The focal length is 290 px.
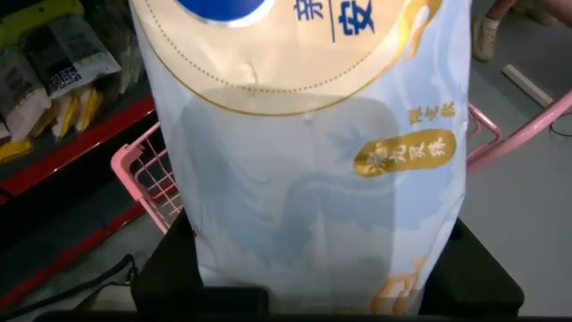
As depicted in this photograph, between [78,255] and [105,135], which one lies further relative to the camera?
[78,255]

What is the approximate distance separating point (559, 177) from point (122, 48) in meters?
1.73

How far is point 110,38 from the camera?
0.68 m

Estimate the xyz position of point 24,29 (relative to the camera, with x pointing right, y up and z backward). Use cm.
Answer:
(-56.2, 28.9, -63.5)

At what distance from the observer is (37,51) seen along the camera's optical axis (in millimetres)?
623

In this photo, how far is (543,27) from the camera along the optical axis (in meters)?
1.55

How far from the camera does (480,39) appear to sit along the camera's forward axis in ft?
4.75

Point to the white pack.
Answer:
(313, 179)

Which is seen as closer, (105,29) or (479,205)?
(105,29)

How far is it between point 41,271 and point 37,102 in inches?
26.01

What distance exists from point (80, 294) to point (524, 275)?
65.14 inches

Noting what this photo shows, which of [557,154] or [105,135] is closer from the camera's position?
[105,135]

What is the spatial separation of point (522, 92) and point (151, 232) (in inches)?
70.76

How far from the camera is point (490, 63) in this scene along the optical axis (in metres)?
1.45

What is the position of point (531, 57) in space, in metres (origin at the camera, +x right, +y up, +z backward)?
(1.263, 0.535, -1.488)

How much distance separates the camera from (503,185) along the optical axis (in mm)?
1244

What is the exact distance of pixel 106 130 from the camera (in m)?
0.69

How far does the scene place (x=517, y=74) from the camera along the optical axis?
1.42 metres
